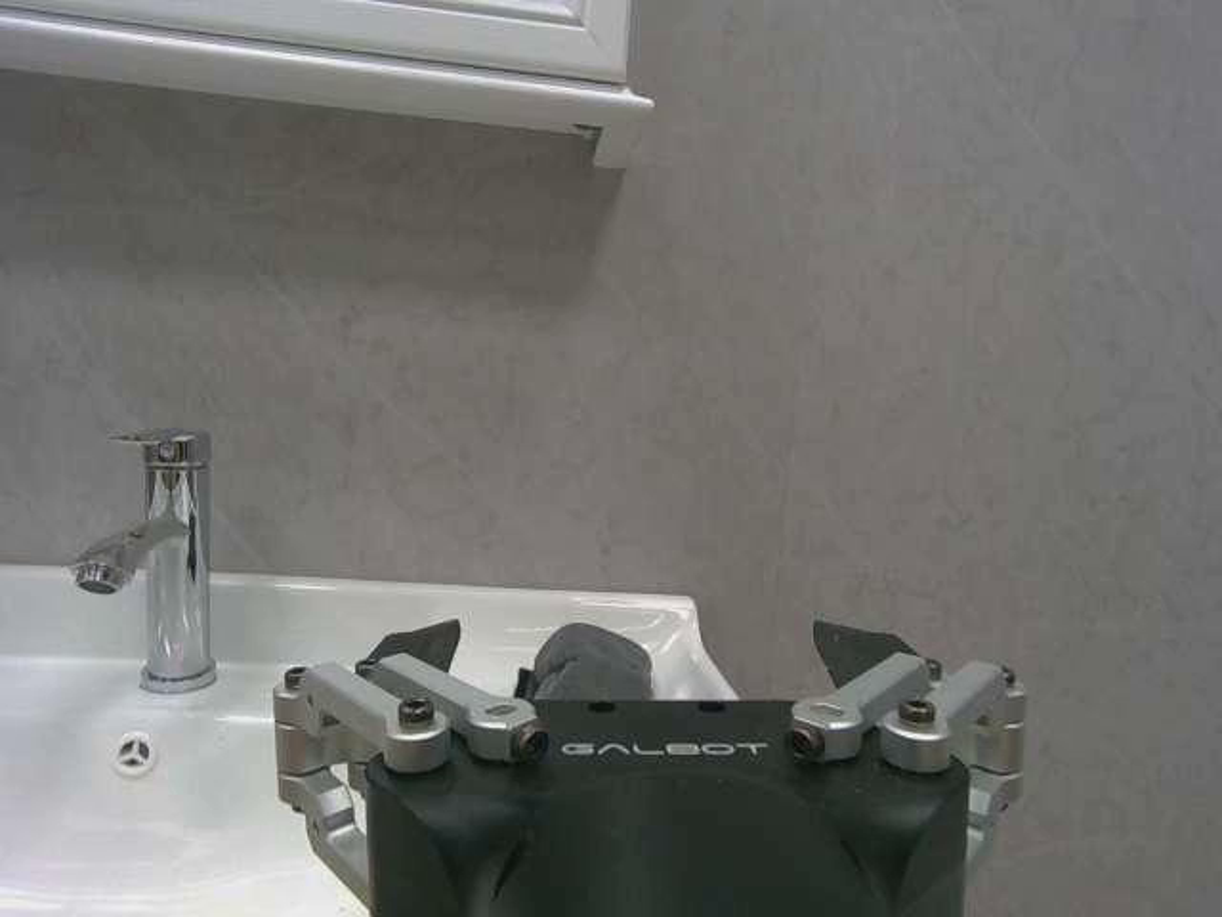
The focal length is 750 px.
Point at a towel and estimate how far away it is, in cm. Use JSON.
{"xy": [594, 663], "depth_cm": 51.0}
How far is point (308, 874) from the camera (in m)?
0.495
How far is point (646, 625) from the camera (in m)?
0.631
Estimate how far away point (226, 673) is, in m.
0.580
